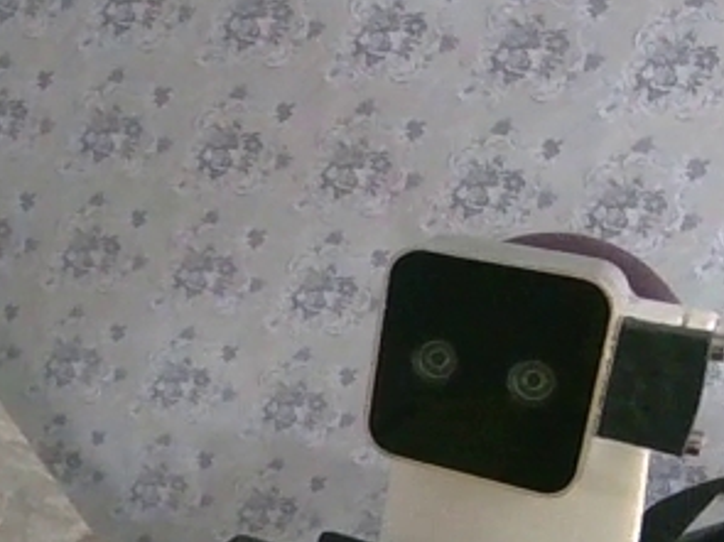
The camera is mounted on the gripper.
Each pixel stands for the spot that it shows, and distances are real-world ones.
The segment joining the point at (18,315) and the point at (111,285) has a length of 8.2cm.
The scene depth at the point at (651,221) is 63.5cm.
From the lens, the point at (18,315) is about 71.3cm away.
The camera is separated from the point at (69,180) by 68.7cm.
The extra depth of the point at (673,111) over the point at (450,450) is 44.1cm.
